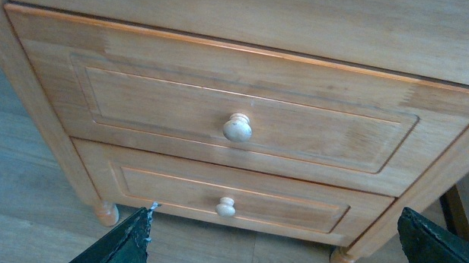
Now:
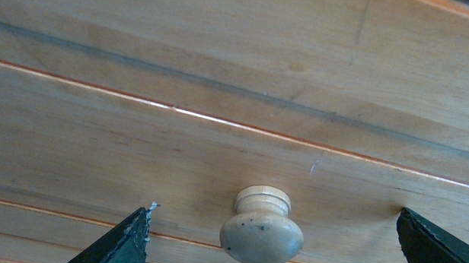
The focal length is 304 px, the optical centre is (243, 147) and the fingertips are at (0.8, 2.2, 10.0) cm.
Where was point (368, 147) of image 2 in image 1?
[267, 94]
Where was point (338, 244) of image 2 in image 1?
[275, 139]
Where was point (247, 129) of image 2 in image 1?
[227, 92]
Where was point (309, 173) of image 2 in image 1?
[251, 106]
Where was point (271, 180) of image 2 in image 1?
[239, 110]
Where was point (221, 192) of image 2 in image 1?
[223, 117]
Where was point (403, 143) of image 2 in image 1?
[277, 92]
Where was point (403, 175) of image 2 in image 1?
[283, 104]
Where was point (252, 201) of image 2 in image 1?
[233, 118]
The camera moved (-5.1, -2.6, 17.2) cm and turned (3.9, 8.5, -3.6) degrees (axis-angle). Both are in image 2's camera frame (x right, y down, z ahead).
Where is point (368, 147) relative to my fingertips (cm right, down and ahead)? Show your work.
Match in image 1: (267, 94)
Lens distortion: small
With the camera's turn undone = (267, 94) rotated by (-3.9, -8.5, 3.6) degrees = (224, 115)
Parallax in x = 224 − 368 = -144 px
Pixels from centre = 224 − 243 = -19 px
Depth = (focal length × move right − pixels from centre × move ahead) ÷ parallax = (304 × (-5.1) − (-19) × 17.2) ÷ (-144) = (-1550.4 − (-326.8)) ÷ (-144) = -1223.6 ÷ (-144) = 8.5 cm
Right of the camera = (x − centre x) × depth ÷ focal length = (368 − 243) × 8.5 ÷ 304 = 3.5 cm
Down from the camera = (y − centre y) × depth ÷ focal length = (147 − 147) × 8.5 ÷ 304 = 0.0 cm
From the fingertips = (right, down, depth) − fingertips = (3.5, 0.0, 8.5) − (0.8, 2.2, 10.0) = (2.7, -2.2, -1.5) cm
Is that point where the fingertips would close? no
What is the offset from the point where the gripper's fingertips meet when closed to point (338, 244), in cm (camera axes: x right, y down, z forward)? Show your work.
Match in image 1: (275, 139)
Lens distortion: small
With the camera's turn undone = (275, 139) rotated by (-3.9, -8.5, 3.6) degrees = (230, 160)
Parallax in x = 230 − 338 = -108 px
Pixels from centre = 230 − 243 = -13 px
Depth = (focal length × move right − pixels from centre × move ahead) ÷ parallax = (304 × (-5.1) − (-13) × 17.2) ÷ (-108) = (-1550.4 − (-223.6)) ÷ (-108) = -1326.8 ÷ (-108) = 12.3 cm
Right of the camera = (x − centre x) × depth ÷ focal length = (338 − 243) × 12.3 ÷ 304 = 3.8 cm
Down from the camera = (y − centre y) × depth ÷ focal length = (244 − 147) × 12.3 ÷ 304 = 3.9 cm
From the fingertips = (right, down, depth) − fingertips = (3.8, 3.9, 12.3) − (0.8, 2.2, 10.0) = (3.0, 1.7, 2.3) cm
Is that point where the fingertips would close? no
